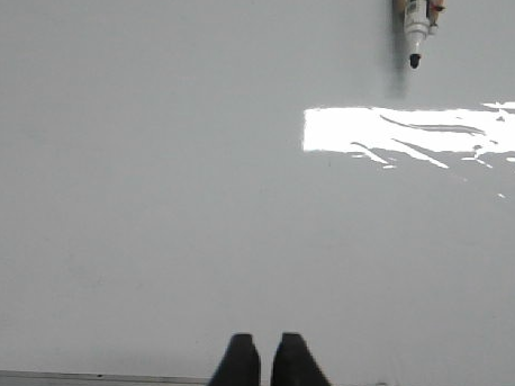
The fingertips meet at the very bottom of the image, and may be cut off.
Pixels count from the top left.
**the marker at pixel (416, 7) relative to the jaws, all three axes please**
9.1 cm to the right, 7.2 cm up and 25.2 cm forward in the gripper frame.

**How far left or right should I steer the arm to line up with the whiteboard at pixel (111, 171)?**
Roughly 8.6 cm to the left for the whiteboard at pixel (111, 171).

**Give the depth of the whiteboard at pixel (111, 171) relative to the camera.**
It's roughly 31.6 cm from the lens.

